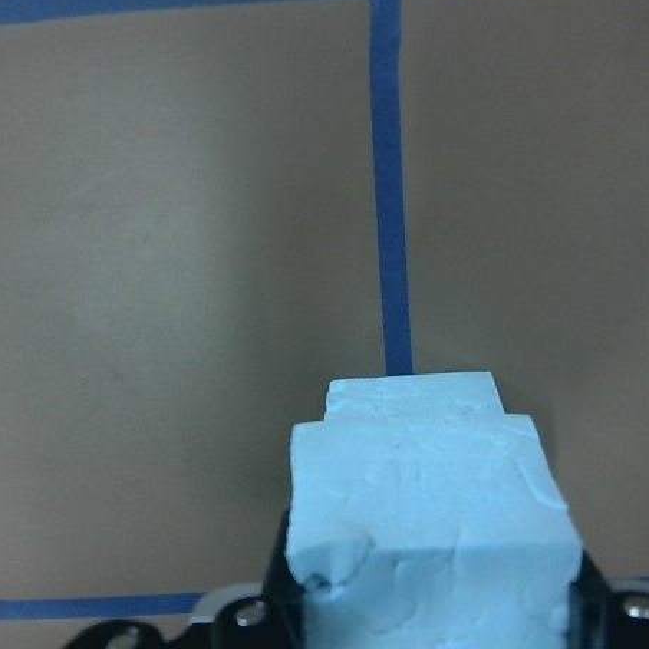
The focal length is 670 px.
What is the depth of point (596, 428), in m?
0.255
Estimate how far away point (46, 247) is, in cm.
24.6
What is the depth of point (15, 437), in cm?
26.4
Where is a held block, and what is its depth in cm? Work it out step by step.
Position in the image: (431, 536)
Edge pixels: (290, 510), (567, 510)
Apparent size = 567 - 290 = 277 px
Actual size: about 6.1 cm
Depth = focal length * actual size / apparent size = 670 * 6.1 / 277 = 14.8 cm
